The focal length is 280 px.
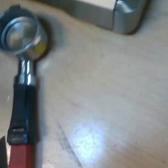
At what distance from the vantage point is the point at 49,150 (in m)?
0.328

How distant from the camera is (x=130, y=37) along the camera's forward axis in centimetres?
33.8

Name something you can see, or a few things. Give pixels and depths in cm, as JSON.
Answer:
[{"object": "dark handle", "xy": [23, 106], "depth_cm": 32.1}, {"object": "metal basket", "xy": [20, 36], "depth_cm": 34.6}]

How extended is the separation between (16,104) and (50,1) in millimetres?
129

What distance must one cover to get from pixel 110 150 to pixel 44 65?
133 millimetres

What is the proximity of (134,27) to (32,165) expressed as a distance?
199 millimetres

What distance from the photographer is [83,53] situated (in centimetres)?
34.5

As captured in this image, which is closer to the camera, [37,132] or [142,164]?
[142,164]

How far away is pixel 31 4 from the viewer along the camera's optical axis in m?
0.372

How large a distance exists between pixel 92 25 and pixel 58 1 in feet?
0.171

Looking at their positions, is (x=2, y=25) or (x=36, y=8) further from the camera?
(x=36, y=8)

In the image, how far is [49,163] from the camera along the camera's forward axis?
1.064 ft

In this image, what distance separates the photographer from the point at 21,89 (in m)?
0.327

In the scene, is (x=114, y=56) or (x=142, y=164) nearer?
(x=142, y=164)

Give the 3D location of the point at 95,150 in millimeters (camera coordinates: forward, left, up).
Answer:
(318, -13, -77)

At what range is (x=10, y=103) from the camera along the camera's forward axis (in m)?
0.349

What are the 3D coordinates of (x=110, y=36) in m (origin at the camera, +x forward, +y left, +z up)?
(0.343, -0.033, 0.059)

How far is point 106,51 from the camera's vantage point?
0.340 metres
